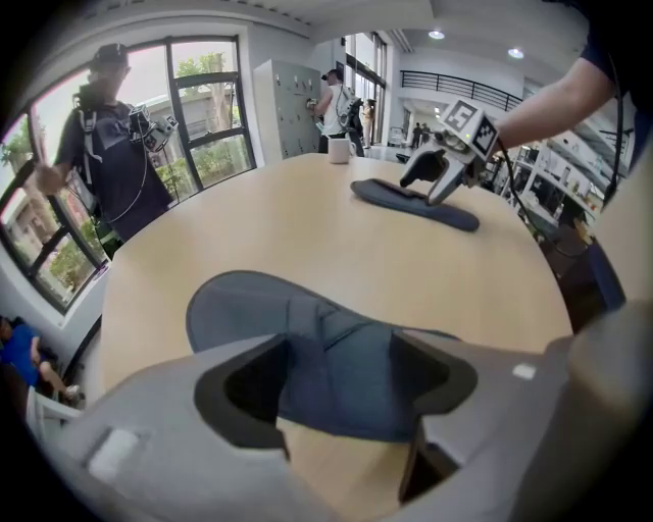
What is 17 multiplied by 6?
It's 102.
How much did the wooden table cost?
I can't tell the table's price from a photo.
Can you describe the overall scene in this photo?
A wide-angle view looks across a light wooden table in a bright room with large windows. Dark, flat, slipper-like items and a pale mug are on the table, and a second gripper reaches in from the right. Several people are around the room, including one at the left wearing a cap and a harness.
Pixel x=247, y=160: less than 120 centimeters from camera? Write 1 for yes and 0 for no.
0
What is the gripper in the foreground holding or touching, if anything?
Its jaws are around a dark grey-blue item that looks like a slipper.
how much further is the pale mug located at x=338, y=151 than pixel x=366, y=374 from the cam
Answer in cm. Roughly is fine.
42 centimeters
